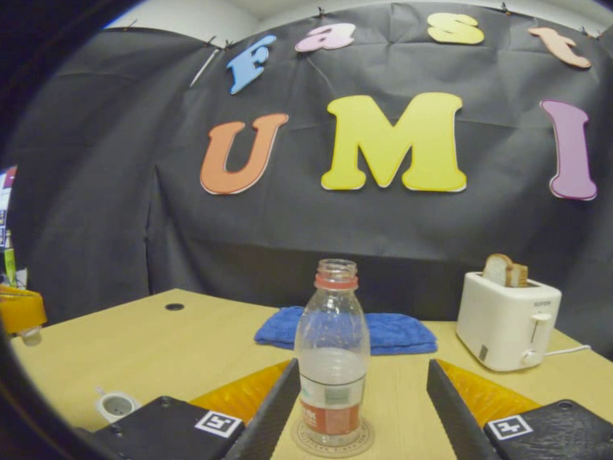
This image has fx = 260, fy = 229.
Of the spot at pixel x=197, y=303 and the spot at pixel x=164, y=345, nearest the camera position is the spot at pixel x=164, y=345.
From the look of it, the spot at pixel x=391, y=299 is 55 cm from the camera.
Taking depth into account, the spot at pixel x=391, y=299 and the spot at pixel x=164, y=345 are 52 cm apart.
